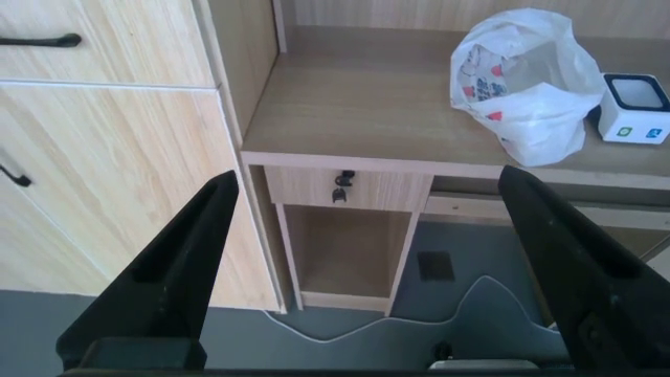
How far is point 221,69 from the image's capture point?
43.0 cm

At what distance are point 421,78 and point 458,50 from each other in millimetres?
76

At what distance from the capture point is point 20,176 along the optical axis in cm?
57.0

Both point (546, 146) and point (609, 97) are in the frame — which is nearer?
point (546, 146)

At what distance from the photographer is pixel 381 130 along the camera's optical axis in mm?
541

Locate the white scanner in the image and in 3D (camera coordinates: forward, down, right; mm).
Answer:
(634, 107), at (505, -132, 451)

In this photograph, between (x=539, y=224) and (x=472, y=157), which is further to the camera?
(x=472, y=157)

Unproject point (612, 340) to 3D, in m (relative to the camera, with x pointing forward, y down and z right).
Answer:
(0.075, 0.032, 0.062)

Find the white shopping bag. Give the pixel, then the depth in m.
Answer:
[525,79], 0.625 m

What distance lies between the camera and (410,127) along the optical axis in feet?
1.80

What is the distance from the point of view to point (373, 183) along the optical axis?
0.56 metres

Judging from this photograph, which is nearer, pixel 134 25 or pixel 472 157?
pixel 134 25

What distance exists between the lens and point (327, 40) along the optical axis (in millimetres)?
716

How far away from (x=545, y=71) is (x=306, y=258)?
69.9 cm

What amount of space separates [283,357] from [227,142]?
2.154 ft

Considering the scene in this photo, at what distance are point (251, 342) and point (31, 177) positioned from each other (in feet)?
2.07

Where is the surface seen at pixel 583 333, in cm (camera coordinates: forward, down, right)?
(8.4, 3.4, 6.2)

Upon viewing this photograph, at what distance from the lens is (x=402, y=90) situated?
2.003 ft

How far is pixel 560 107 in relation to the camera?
46.1 centimetres
